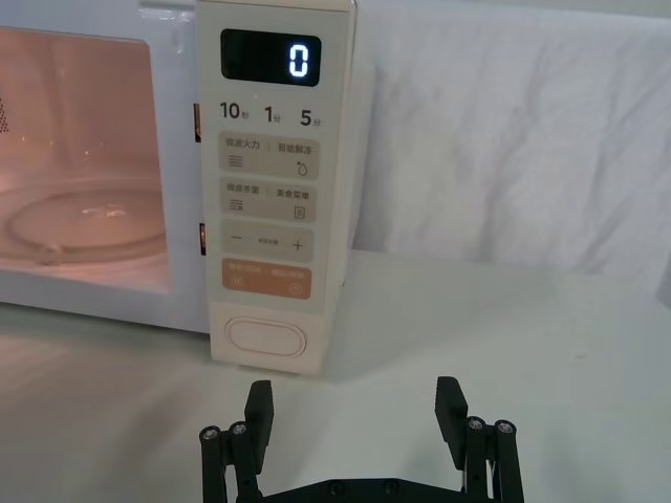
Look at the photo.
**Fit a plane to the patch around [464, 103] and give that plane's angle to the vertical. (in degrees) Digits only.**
2

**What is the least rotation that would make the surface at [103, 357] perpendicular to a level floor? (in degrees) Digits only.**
90

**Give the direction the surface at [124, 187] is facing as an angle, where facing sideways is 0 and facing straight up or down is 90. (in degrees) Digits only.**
86

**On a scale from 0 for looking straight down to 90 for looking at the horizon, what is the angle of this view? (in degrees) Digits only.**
65

